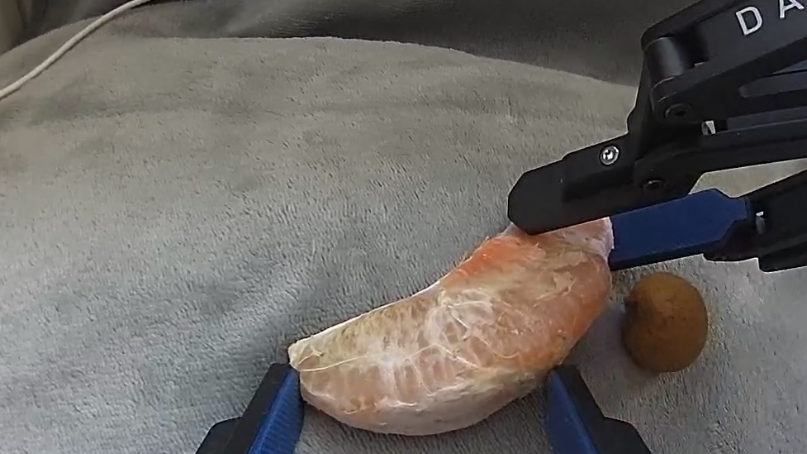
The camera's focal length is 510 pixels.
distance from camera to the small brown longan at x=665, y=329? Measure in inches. About 5.2 in.
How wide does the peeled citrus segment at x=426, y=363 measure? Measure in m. 0.034 m or so.
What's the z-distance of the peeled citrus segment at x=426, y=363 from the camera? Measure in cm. The camera is 10.8 cm from the peeled citrus segment at x=426, y=363.
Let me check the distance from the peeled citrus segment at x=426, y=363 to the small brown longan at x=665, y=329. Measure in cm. I get 7.2 cm.
